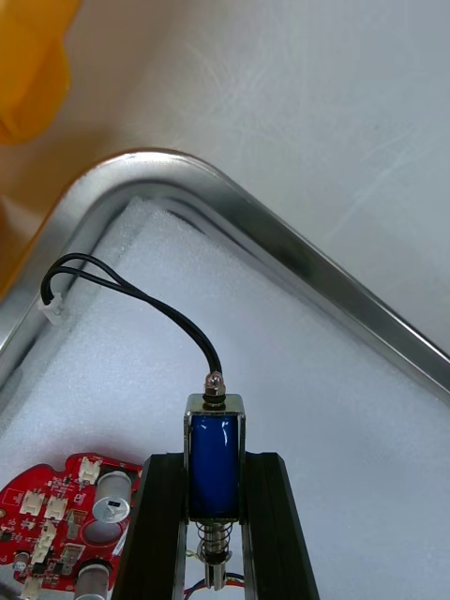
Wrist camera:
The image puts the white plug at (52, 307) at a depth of 148 millimeters.
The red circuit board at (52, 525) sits 174 millimeters from the camera.
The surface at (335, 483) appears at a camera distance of 193 millimeters.
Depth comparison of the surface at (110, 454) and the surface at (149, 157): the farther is the surface at (110, 454).
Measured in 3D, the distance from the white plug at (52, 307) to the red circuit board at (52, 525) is 110 millimeters.
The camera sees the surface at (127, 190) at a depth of 126 millimeters.
